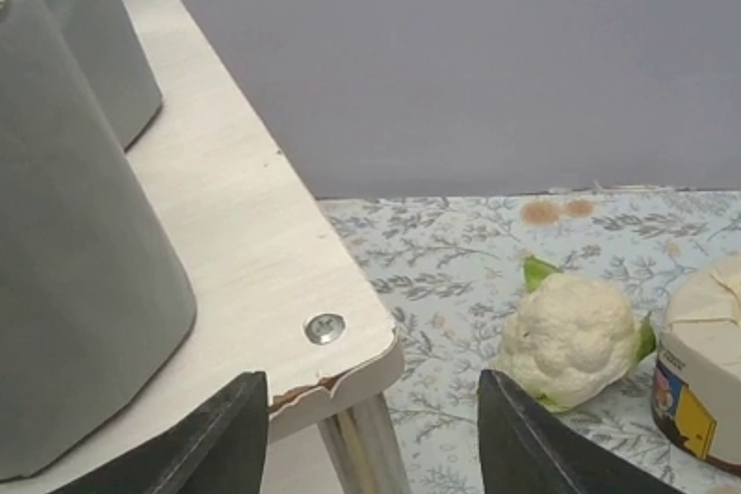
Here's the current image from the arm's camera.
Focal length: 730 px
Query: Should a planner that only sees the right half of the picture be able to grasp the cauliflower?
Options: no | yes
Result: yes
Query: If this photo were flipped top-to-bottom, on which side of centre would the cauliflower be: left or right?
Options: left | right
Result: right
